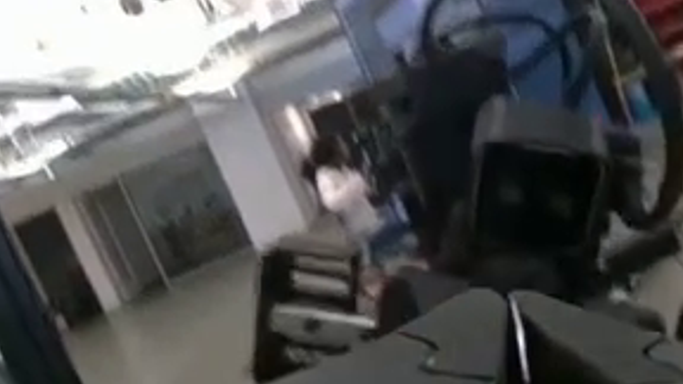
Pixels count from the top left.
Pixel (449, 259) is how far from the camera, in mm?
Estimated at 281 mm.

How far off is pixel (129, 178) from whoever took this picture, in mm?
Depth: 5247 mm.

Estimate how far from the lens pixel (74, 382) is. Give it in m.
Roughly 0.656 m from the viewpoint.

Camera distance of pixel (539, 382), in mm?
Roughly 78 mm from the viewpoint.

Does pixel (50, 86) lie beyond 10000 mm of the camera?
No.

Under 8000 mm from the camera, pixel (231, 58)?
Yes.

